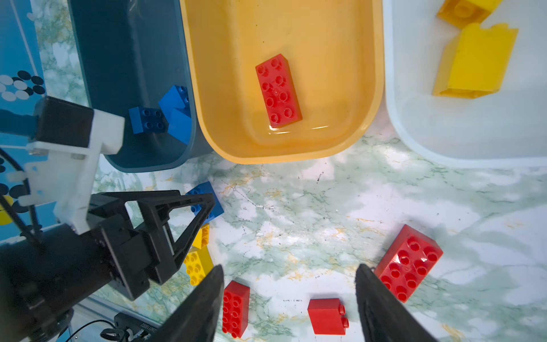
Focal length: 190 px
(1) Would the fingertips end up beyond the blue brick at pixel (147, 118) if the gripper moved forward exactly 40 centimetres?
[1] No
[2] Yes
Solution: [2] Yes
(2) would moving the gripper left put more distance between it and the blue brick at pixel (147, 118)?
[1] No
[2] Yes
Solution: [1] No
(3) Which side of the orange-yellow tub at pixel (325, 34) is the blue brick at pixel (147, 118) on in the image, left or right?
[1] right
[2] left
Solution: [2] left
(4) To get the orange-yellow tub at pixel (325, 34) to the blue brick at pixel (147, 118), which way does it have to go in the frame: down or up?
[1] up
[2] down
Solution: [2] down
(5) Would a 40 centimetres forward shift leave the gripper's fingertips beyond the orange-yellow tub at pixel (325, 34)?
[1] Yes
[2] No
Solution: [1] Yes
